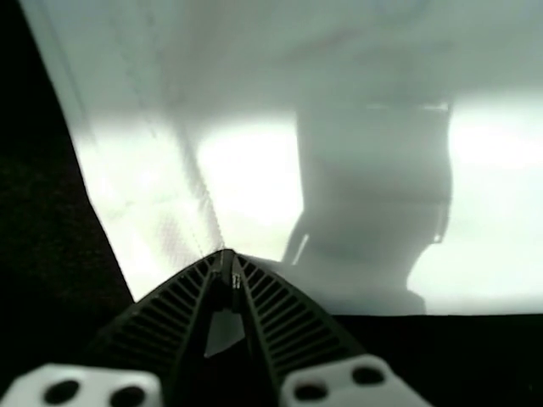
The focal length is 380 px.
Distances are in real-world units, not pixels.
> how far is it the point at x=489, y=40 to the point at x=513, y=218
Roughly is fine.
Somewhere around 6cm.
> Which object, the point at x=281, y=329 or the point at x=389, y=175, has more distance to the camera?
Probably the point at x=389, y=175.
> Along the viewing direction, how far away is the point at x=513, y=218? Roughly is fine.
14cm.
> So how far away from us is the point at x=185, y=47 in this picture? Roughly is fine.
Looks like 13cm.
> How far off is the point at x=489, y=40 from whoever took this picture? Roughly is fine.
It's about 12cm away.
> Please give distance of the point at x=185, y=47 from the point at x=281, y=329. Roughly is fine.
They're about 9cm apart.
> How far away from the viewer does the point at x=467, y=273 sit? Roughly is fine.
Maybe 15cm.
> Looking at this photo, what's the depth of the point at x=215, y=280? Roughly is fine.
Close to 13cm.
